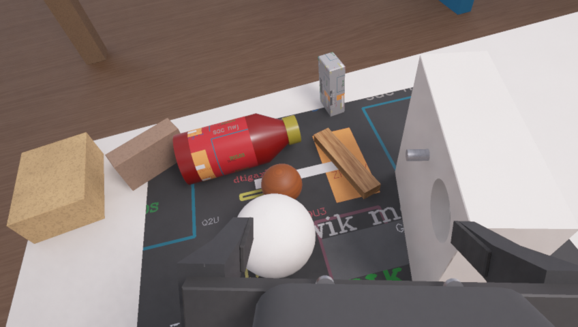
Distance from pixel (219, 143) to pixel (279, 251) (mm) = 133
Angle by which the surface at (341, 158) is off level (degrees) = 1
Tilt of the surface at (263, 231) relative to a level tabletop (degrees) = 23
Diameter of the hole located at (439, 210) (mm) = 38
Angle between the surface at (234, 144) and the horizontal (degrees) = 43
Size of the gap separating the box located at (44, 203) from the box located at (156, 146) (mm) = 22
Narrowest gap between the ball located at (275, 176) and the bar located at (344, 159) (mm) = 45
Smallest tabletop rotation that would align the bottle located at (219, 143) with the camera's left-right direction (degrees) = 15
